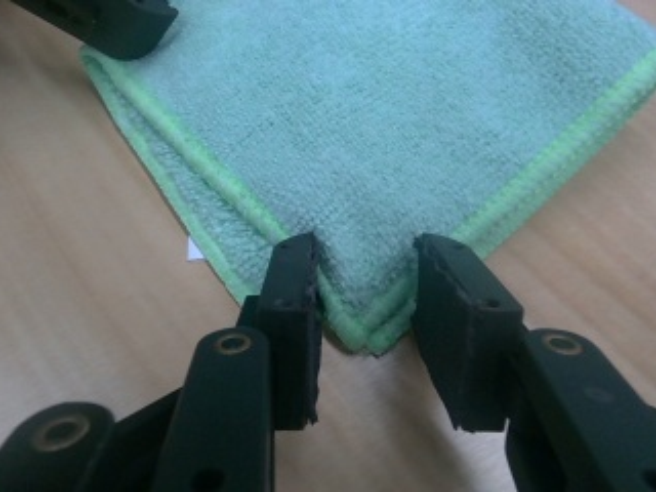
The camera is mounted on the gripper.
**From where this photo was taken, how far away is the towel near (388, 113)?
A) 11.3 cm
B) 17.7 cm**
A

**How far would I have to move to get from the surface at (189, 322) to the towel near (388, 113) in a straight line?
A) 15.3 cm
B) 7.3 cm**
B

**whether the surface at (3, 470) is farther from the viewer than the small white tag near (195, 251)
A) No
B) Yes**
A

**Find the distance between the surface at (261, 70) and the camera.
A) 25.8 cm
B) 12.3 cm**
B

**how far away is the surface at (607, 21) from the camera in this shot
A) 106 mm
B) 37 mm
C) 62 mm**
A

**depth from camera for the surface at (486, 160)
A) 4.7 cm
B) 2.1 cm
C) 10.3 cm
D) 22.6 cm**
C

